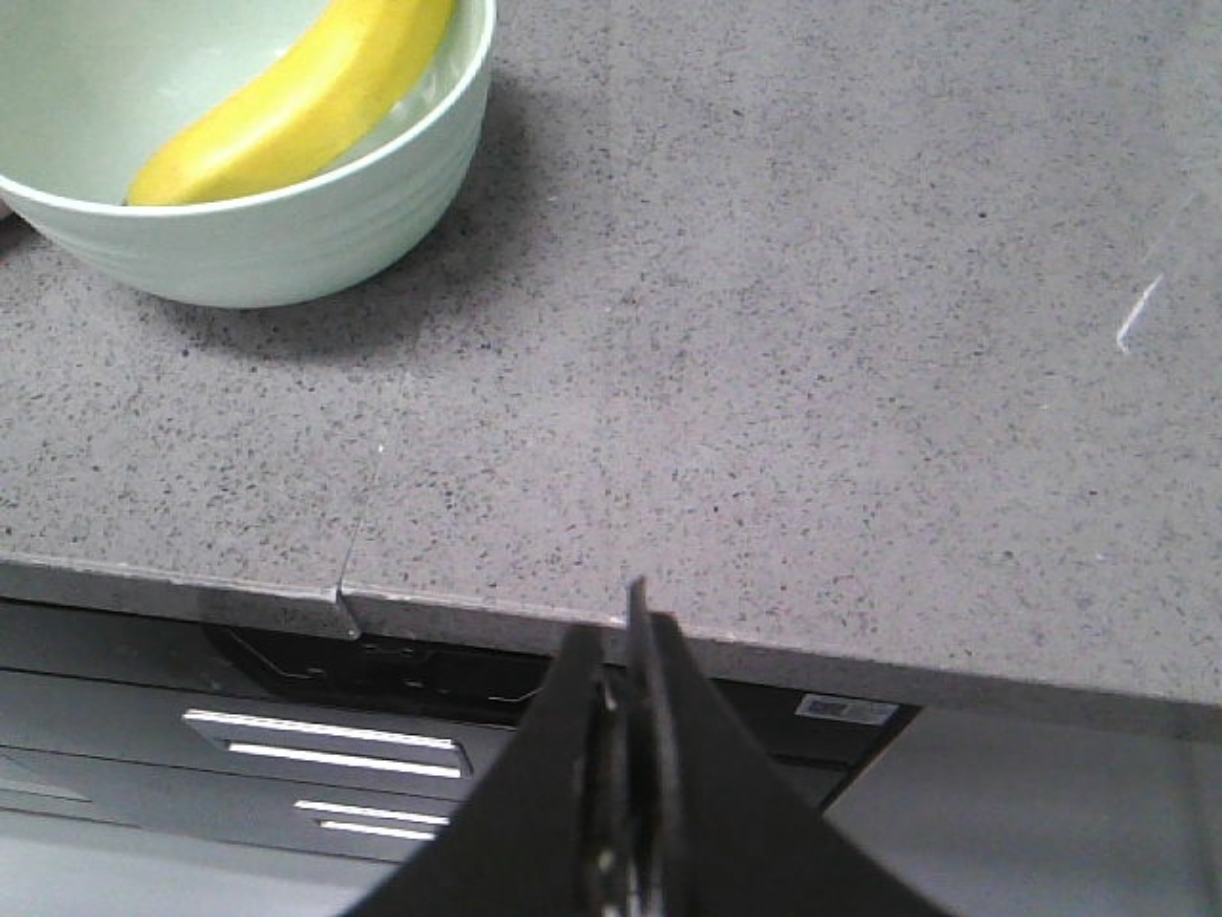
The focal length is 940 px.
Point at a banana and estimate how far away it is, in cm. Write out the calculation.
Location: (273, 134)
Edge pixels: (264, 71), (336, 155)
Size in pixels = √((336 - 264)² + (155 - 71)²) = 111 px
True size ≈ 4.1 cm
Depth = focal length · true size / size in pixels = 940 · 4.1 / 111 = 34.7 cm
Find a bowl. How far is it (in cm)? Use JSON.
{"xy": [107, 77], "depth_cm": 39.1}
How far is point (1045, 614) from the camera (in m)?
0.317
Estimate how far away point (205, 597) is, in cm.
32.6
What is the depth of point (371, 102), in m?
0.367
